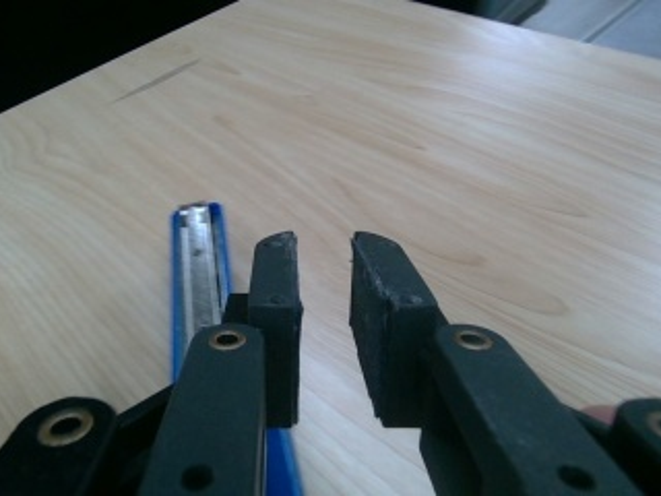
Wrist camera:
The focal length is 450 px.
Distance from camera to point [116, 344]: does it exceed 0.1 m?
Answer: Yes
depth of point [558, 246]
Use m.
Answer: About 0.235 m from the camera.
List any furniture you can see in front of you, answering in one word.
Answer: Table
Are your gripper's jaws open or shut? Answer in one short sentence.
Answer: The jaws are open, with a gap between them.
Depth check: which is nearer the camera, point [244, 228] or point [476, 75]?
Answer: Point [244, 228] is nearer.
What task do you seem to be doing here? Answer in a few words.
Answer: Reaching toward a blue-and-silver object
